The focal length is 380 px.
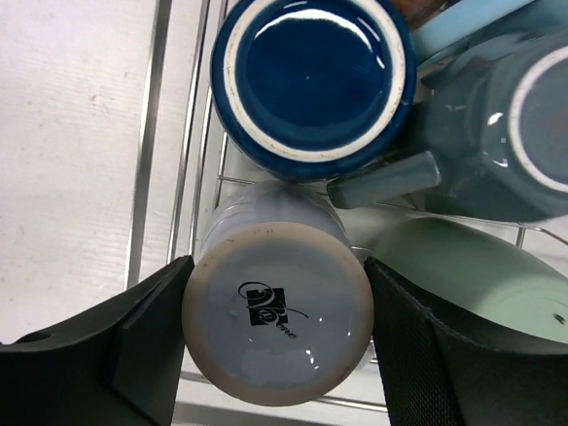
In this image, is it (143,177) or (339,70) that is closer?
(339,70)

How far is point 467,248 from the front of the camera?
0.534 ft

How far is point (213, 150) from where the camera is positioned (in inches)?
10.18

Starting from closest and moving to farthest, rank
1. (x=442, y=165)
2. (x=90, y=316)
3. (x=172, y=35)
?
(x=90, y=316)
(x=442, y=165)
(x=172, y=35)

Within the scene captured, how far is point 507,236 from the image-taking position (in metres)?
0.27

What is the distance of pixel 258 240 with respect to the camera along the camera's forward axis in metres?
0.12

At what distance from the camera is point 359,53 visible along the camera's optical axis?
5.72 inches

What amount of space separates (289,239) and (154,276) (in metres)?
0.04

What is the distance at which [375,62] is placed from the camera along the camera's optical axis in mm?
145

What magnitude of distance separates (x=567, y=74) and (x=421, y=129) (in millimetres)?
49

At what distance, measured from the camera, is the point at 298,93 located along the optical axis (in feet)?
0.48

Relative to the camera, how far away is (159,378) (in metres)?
0.10

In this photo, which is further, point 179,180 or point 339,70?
point 179,180

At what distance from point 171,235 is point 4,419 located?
0.22m

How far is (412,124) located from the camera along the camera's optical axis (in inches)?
6.31

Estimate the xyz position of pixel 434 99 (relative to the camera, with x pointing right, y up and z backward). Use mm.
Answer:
(59, 45, -151)

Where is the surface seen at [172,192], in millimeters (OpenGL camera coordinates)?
(-76, 14, -261)

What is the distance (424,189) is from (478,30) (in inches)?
2.93

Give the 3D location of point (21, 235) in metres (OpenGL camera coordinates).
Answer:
(-0.183, -0.016, -0.263)

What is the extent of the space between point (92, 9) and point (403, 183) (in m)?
0.23

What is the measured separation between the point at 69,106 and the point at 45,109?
1.7cm

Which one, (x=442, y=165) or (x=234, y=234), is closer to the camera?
(x=234, y=234)

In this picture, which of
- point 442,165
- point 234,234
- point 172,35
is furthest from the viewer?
point 172,35
